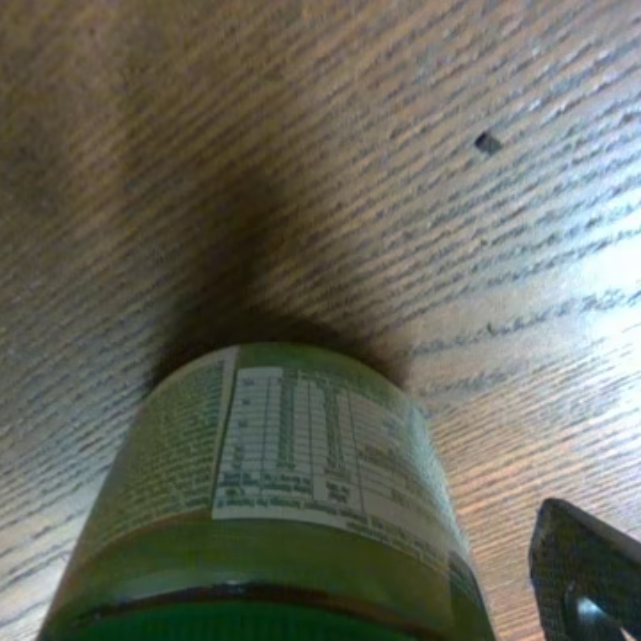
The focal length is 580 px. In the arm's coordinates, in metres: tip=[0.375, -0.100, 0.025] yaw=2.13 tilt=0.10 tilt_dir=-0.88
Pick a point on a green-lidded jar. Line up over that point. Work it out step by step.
Green-lidded jar: at (269, 533)
Spot straight below the gripper: (251, 411)
Gap right in the picture ≈ 0.006 m
Gap up in the picture ≈ 0.017 m (as if seen from straight overhead; perspective puts the point's pixel below the landing spot)
Picture right, in the arm's axes = (cos(yaw), sin(yaw)) = (cos(2.13), sin(2.13)) = (-0.531, 0.848)
Picture up, in the arm's axes = (-sin(yaw), cos(yaw)) = (-0.848, -0.531)
Move = gap right × picture right + gap up × picture up = 0.006 × (-0.531, 0.848) + 0.017 × (-0.848, -0.531) = (-0.018, -0.004) m
Goal = tip + move = (0.375, -0.100) + (-0.018, -0.004) = (0.357, -0.104) m
Length of the move = √((-0.018)² + (-0.004)²) = 0.018 m
Lined up before the move (within 0.02 m)? 0.018 < 0.02, so yes
